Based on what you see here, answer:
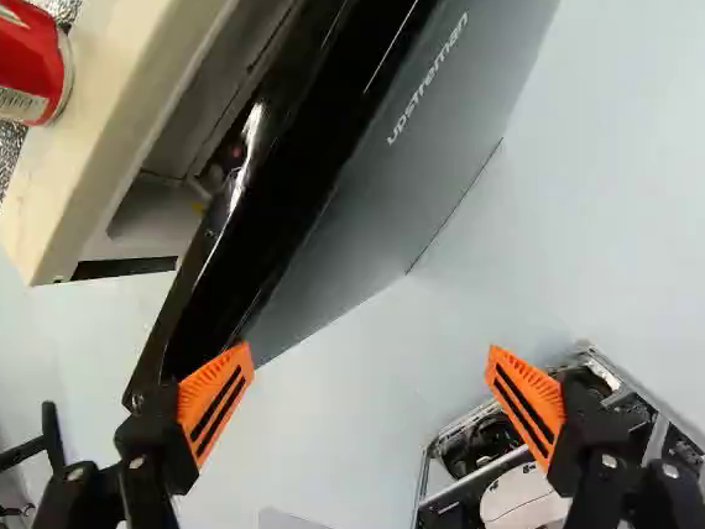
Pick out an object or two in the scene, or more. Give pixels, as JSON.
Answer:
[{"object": "red can", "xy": [14, 59]}]

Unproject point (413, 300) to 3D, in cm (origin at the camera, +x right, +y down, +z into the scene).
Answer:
(19.4, 11.5, 90.7)

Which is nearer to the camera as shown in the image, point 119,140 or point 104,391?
point 119,140

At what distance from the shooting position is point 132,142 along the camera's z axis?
0.169 meters

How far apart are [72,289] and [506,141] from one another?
1915mm

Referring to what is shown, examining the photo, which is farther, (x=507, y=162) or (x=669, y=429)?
(x=507, y=162)

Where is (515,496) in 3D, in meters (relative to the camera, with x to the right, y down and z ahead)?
(0.277, 0.395, 0.451)

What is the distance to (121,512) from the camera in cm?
10.5

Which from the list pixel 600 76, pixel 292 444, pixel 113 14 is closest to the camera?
pixel 113 14

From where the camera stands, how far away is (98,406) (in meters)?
1.460

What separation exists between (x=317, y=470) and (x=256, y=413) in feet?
1.041

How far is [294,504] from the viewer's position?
111.5 centimetres

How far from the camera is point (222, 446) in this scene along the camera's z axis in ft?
3.976

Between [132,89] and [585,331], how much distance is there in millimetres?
990

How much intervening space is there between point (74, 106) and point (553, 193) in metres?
0.913

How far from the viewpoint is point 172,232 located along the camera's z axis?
26.6 cm

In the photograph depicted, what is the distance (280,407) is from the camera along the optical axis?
1099 mm

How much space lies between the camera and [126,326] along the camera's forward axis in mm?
1343
